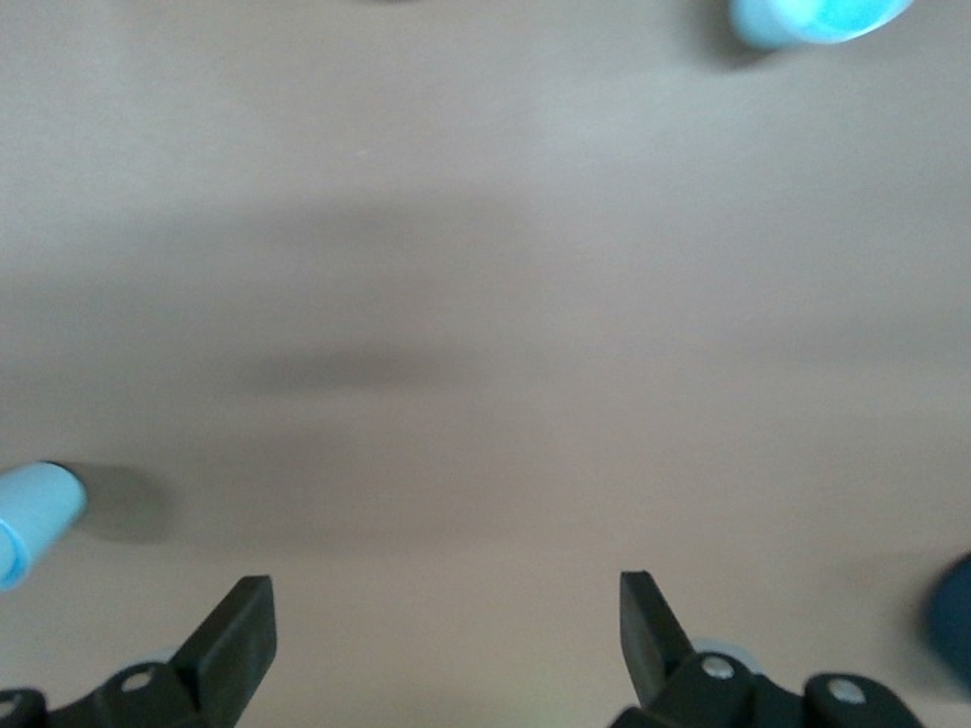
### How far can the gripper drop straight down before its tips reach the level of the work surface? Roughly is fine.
302 mm

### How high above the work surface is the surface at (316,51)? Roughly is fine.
0 mm

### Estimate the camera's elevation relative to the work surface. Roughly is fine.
437 mm

